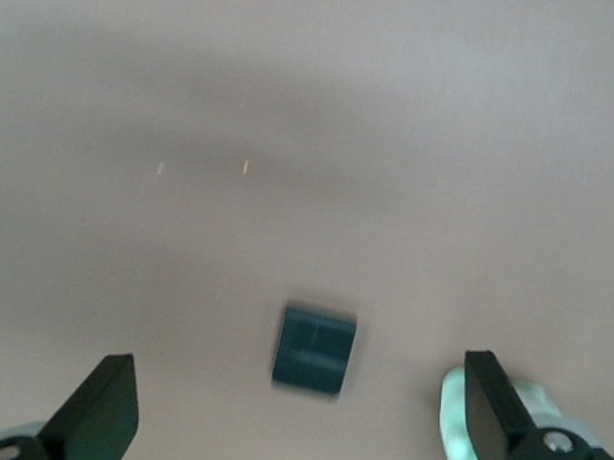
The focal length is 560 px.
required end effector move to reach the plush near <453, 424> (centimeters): right 11.5, down 21.1, forward 30.3
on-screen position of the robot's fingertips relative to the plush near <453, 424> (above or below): above
